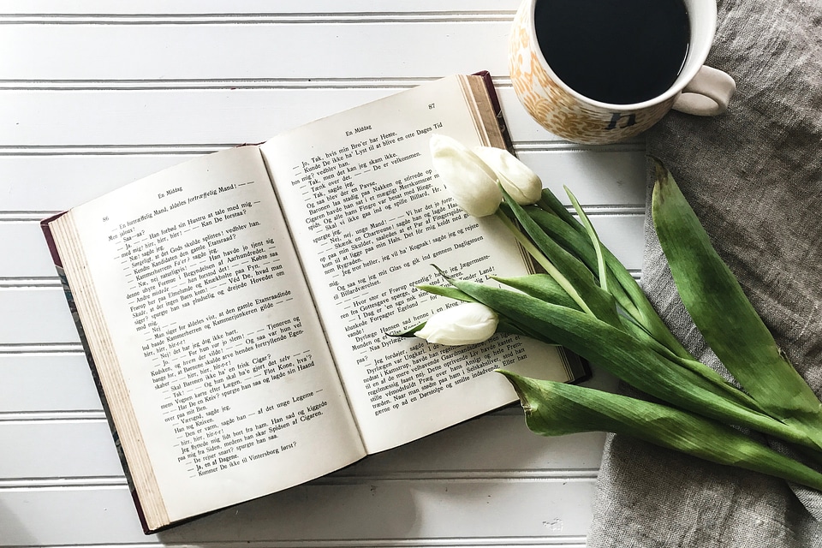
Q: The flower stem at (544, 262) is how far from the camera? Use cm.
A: 45.5 cm.
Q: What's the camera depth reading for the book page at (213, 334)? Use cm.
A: 47.3 cm.
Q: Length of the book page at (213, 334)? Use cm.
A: 18.2 cm.
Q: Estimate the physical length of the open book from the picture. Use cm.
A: 25.7 cm.
